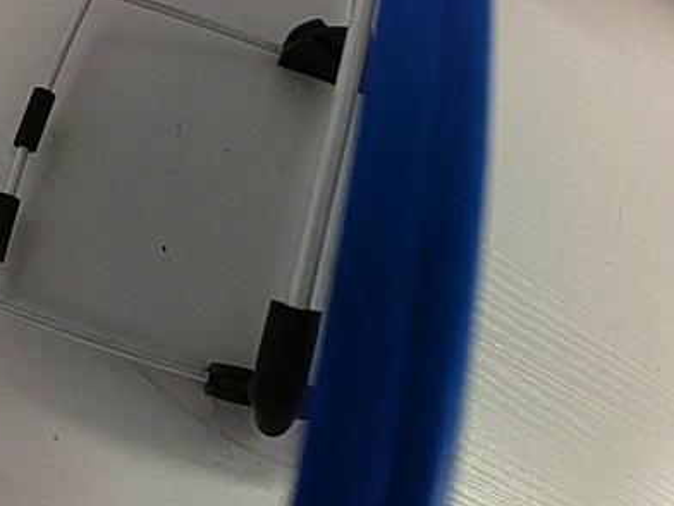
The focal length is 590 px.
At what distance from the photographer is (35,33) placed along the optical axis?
244mm

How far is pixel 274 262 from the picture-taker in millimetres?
251

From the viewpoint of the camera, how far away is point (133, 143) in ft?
0.806

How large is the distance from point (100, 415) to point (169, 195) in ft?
0.320

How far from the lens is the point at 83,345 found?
219 millimetres

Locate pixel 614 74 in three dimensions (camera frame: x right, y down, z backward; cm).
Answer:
(18.6, -11.7, -34.9)

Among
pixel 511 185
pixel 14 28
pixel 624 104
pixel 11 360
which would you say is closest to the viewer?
pixel 11 360

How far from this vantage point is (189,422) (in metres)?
0.224

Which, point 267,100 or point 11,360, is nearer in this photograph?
point 11,360

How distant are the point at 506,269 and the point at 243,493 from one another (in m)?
0.163

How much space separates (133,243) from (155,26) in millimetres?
111

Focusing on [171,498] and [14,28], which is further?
[14,28]

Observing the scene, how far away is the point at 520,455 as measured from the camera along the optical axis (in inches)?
10.25

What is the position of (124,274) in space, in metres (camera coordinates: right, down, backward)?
(-0.088, 0.009, -0.231)

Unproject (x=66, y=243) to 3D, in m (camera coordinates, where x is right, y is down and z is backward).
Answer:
(-0.113, -0.004, -0.227)

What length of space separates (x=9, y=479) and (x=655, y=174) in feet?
1.276

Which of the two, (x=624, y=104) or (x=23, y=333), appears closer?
(x=23, y=333)

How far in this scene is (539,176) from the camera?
30.5 cm

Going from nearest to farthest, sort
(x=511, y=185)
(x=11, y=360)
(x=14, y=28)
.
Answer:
(x=11, y=360) < (x=14, y=28) < (x=511, y=185)

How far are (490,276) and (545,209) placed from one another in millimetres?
55

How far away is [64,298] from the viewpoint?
221mm

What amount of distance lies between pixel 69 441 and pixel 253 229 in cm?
11.9

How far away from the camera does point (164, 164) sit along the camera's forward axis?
0.248 metres
